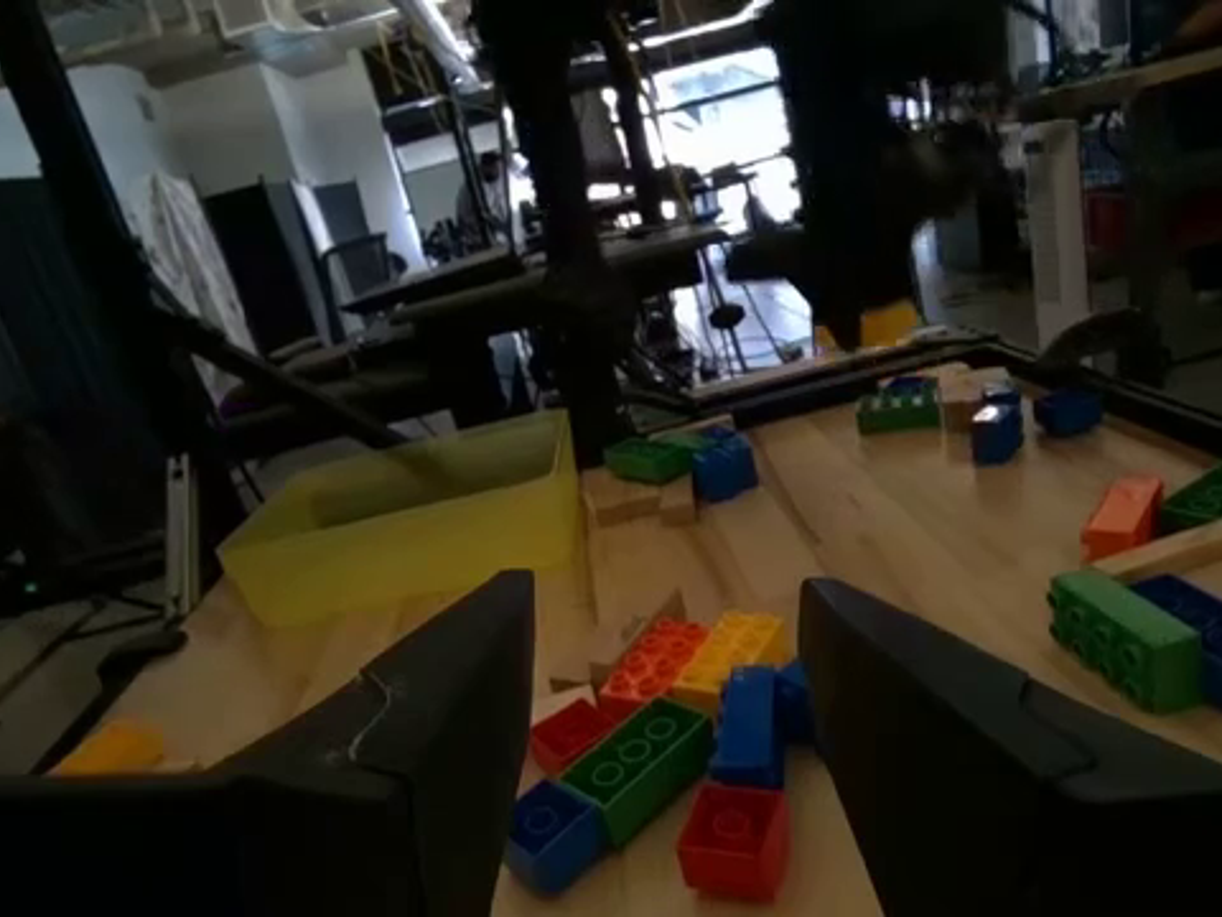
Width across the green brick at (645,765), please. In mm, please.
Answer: 36 millimetres
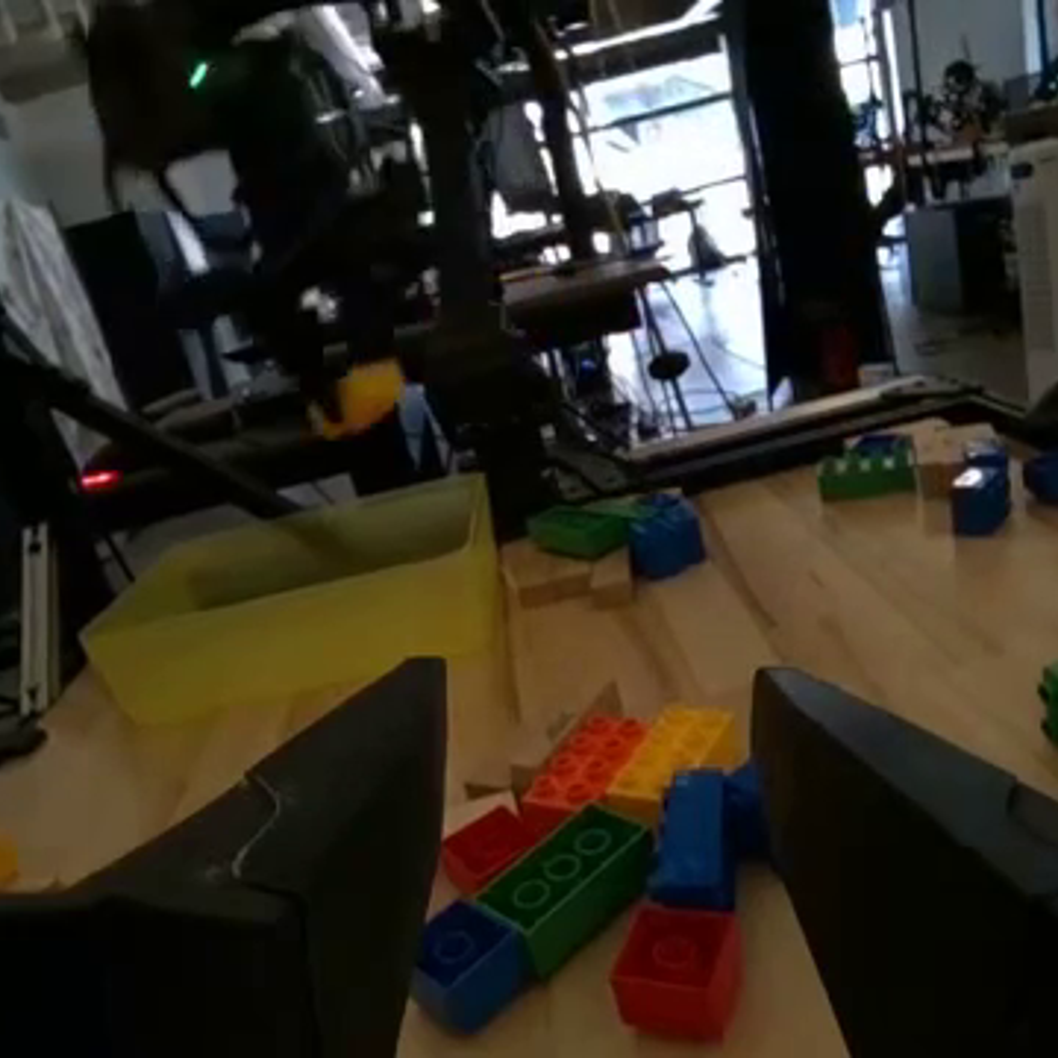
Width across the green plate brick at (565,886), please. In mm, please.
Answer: 38 millimetres
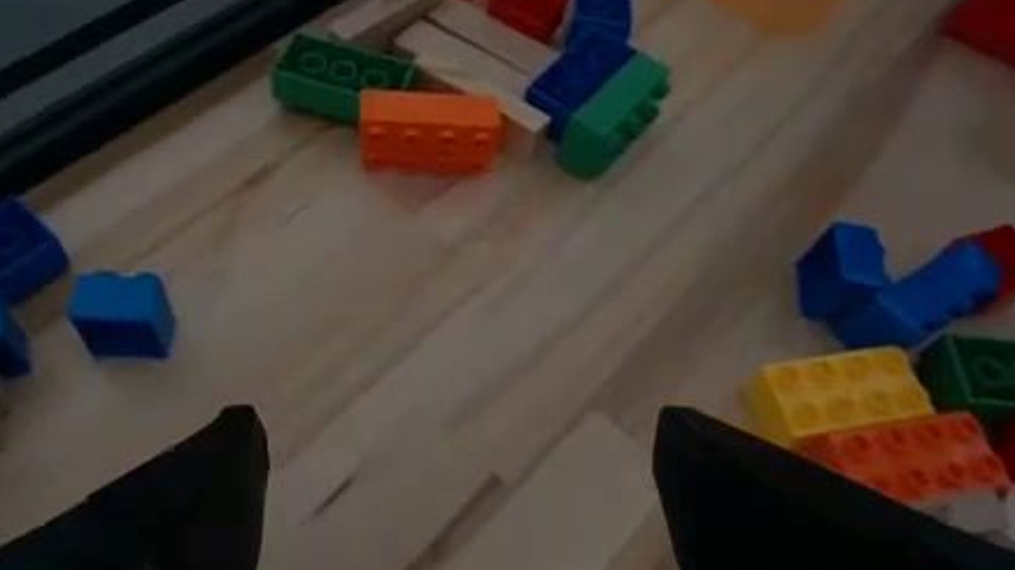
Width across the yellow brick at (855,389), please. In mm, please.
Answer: 30 millimetres
